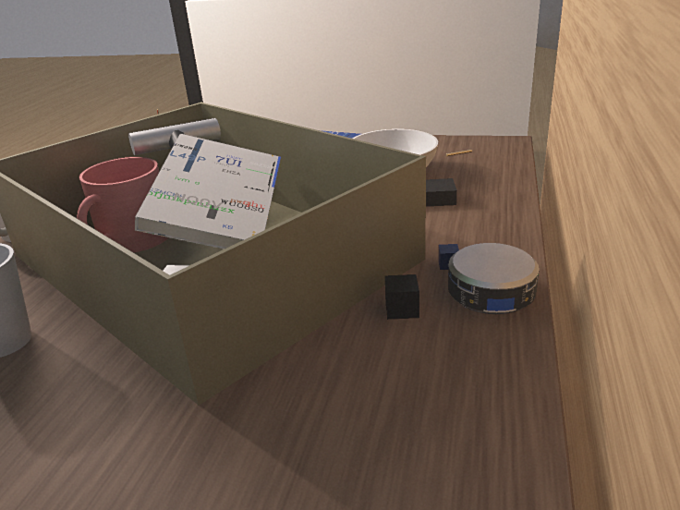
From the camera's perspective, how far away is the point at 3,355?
550 millimetres

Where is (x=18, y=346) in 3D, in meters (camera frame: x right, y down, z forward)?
(-0.304, 0.086, 0.556)

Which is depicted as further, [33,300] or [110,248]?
[33,300]

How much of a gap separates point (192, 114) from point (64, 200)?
0.214 metres

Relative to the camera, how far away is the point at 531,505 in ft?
1.237

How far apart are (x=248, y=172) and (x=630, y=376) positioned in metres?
0.456

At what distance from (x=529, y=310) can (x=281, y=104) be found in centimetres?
97.1

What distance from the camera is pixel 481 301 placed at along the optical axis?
552mm

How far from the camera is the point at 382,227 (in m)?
0.583

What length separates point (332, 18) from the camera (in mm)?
1263

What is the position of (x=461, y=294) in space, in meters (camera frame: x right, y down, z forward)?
(0.116, 0.037, 0.564)

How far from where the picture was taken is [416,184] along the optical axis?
0.601m

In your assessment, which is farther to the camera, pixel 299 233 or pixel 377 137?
pixel 377 137

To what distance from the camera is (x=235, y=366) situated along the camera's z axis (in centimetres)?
49.3

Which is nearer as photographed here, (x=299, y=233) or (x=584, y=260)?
(x=299, y=233)

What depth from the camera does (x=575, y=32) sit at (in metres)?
0.732

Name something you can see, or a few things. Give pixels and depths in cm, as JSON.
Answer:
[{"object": "cube", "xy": [402, 297], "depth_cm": 55.0}, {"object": "mug", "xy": [119, 200], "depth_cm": 67.7}, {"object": "block", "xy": [446, 254], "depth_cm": 62.6}]

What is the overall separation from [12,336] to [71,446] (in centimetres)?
16.0
